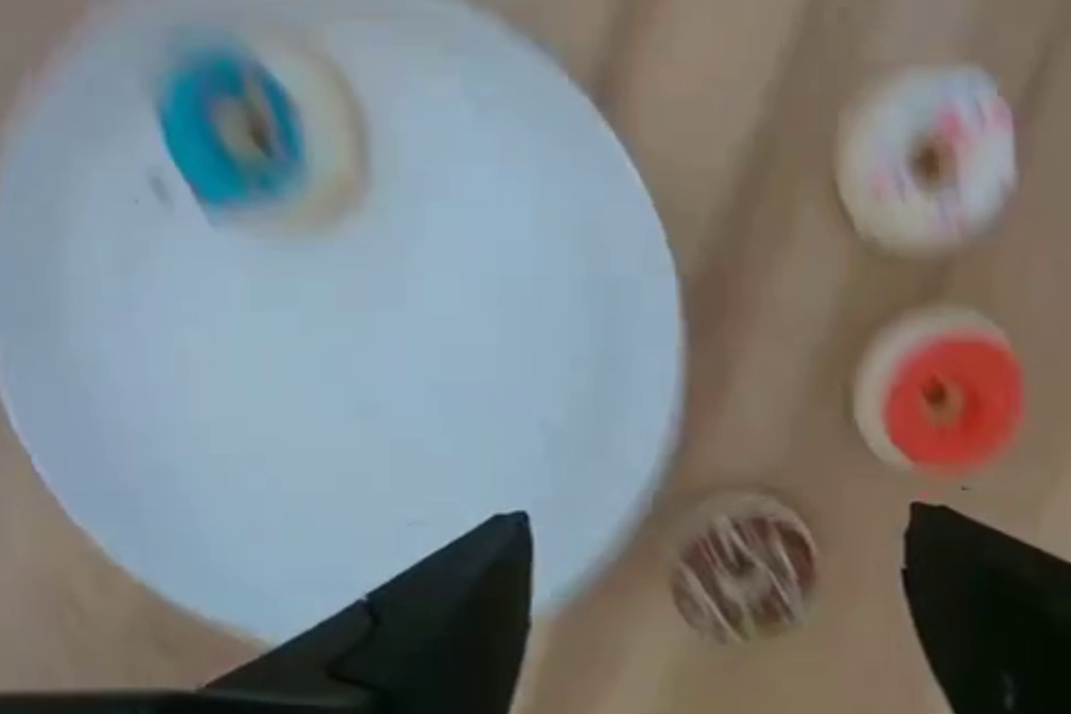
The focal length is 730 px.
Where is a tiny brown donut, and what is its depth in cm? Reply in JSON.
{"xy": [745, 569], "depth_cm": 24.0}
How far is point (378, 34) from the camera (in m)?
0.193
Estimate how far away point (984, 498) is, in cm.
24.6
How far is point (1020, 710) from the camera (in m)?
0.079
